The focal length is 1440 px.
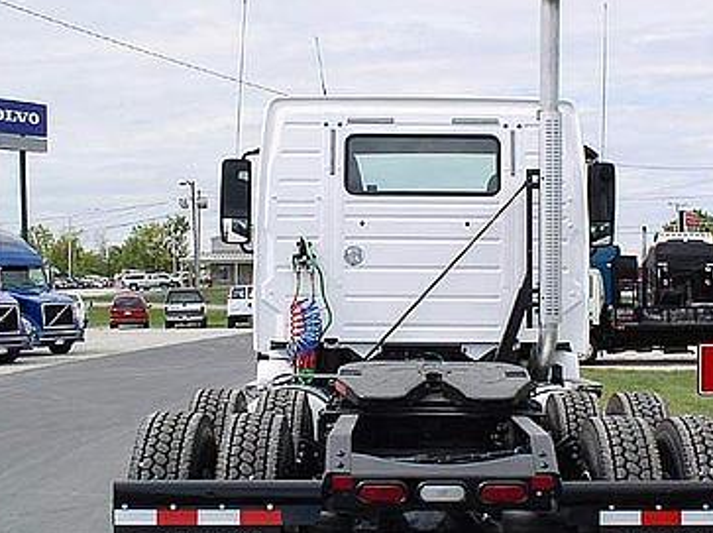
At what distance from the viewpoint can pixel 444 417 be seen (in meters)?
6.38

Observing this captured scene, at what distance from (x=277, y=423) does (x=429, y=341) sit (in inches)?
97.2

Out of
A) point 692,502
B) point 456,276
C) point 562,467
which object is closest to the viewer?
point 692,502

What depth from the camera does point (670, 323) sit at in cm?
2837

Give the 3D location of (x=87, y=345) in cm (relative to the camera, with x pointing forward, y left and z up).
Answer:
(4432, 813, -239)

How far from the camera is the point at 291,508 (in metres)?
5.59

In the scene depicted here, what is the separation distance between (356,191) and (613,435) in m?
2.99

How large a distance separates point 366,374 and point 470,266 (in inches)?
73.4

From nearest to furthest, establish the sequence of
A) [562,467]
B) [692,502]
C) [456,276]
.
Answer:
1. [692,502]
2. [562,467]
3. [456,276]

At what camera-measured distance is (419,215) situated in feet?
27.9

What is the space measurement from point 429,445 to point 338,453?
1.01m

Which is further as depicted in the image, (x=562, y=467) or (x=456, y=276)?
(x=456, y=276)

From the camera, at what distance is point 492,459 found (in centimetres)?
565

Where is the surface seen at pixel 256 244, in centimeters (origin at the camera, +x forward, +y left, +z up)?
(861, 59, 13)

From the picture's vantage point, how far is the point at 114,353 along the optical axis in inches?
1514

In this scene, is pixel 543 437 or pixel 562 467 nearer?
pixel 543 437

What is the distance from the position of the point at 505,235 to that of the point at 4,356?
28872 millimetres

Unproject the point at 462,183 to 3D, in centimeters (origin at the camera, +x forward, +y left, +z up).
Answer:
(852, -63, 49)

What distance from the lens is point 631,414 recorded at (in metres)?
6.93

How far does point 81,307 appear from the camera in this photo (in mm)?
39545

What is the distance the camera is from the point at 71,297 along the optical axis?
39.3 m

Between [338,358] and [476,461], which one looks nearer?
[476,461]

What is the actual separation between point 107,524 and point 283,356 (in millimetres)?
2768
